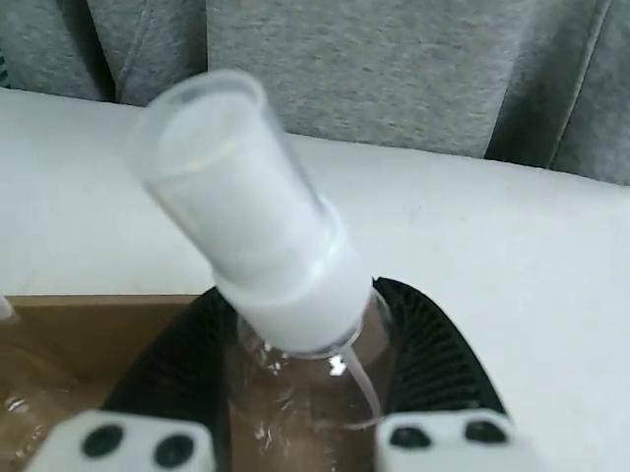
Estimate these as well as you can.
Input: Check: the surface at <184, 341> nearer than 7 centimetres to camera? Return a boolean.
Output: False
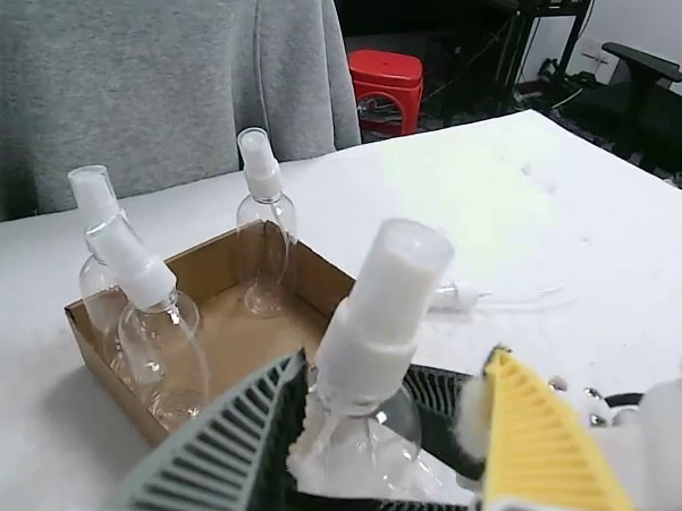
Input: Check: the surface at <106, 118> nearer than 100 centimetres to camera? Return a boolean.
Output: True
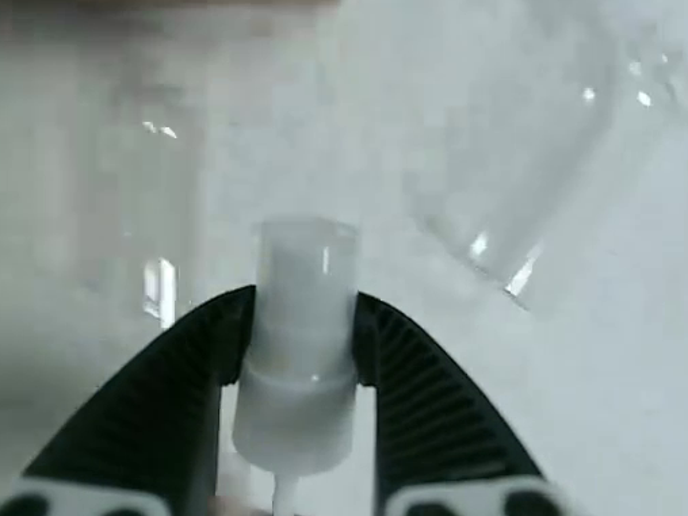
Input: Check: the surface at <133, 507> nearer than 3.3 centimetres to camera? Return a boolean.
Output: False
